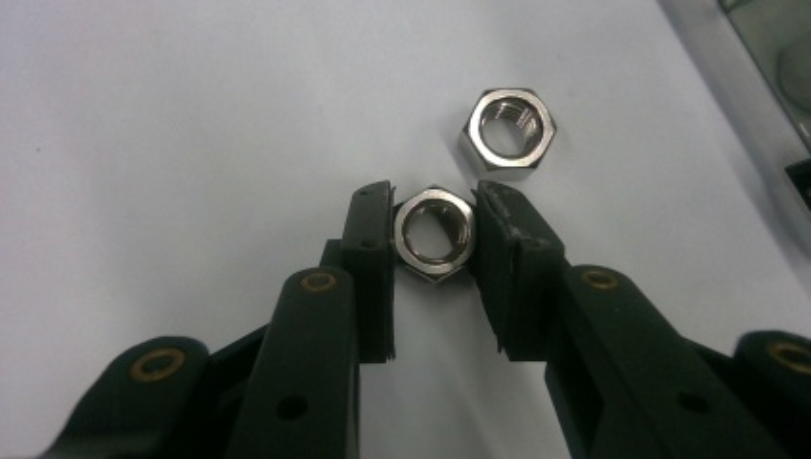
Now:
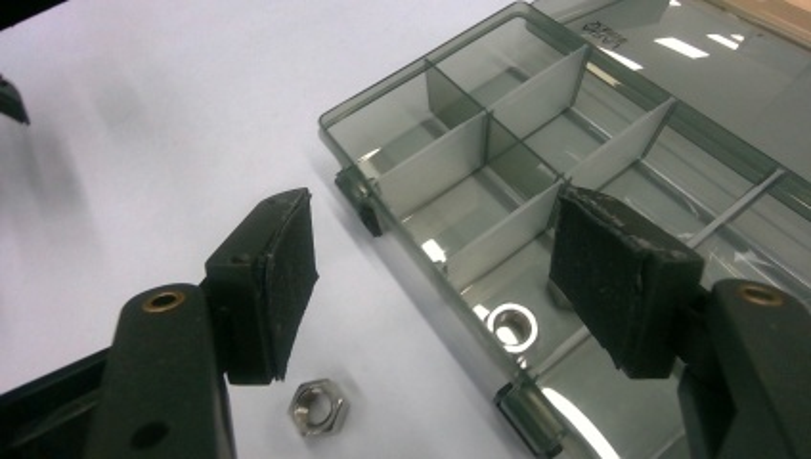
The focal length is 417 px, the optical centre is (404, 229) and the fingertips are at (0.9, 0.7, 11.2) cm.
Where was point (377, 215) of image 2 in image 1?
out of view
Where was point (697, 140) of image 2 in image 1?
out of view
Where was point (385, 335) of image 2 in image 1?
[610, 49]
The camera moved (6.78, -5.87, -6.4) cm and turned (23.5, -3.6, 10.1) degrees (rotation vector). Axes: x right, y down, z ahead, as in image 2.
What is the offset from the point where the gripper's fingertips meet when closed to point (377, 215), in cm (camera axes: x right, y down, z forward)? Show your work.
Same point in image 1: out of view, so can't triangulate
Estimated depth ≈ 18.9 cm
Right of the camera = (x - centre x) · depth / focal length = (377 - 404) · 18.9 / 417 = -1.2 cm
Down from the camera = (y - centre y) · depth / focal length = (215 - 229) · 18.9 / 417 = -0.6 cm
From the fingertips = (right, down, depth) - fingertips = (-1.2, -0.6, 18.9) - (0.9, 0.7, 11.2) = (-2.1, -1.3, 7.7) cm
Would closing now pinch that exact spot? no
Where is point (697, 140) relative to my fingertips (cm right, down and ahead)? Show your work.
Same point in image 1: out of view, so can't triangulate
Estimated depth ≈ 18.3 cm
Right of the camera = (x - centre x) · depth / focal length = (697 - 404) · 18.3 / 417 = 12.9 cm
Down from the camera = (y - centre y) · depth / focal length = (140 - 229) · 18.3 / 417 = -3.9 cm
From the fingertips = (right, down, depth) - fingertips = (12.9, -3.9, 18.3) - (0.9, 0.7, 11.2) = (12.0, -4.6, 7.1) cm
Would closing now pinch that exact spot? no
